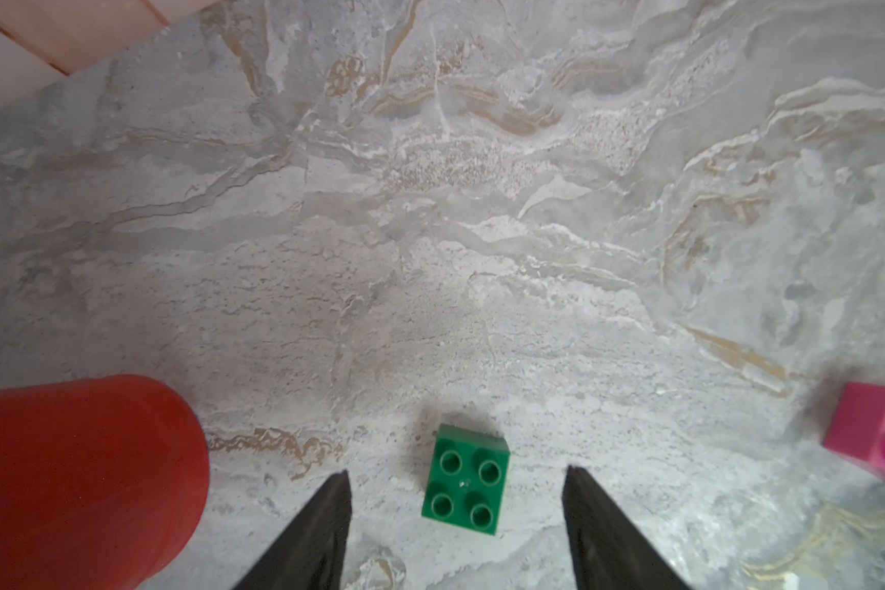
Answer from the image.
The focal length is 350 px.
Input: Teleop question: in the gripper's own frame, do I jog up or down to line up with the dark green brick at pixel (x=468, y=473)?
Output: down
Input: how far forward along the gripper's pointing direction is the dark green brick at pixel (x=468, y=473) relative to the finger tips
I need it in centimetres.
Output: approximately 3.3 centimetres
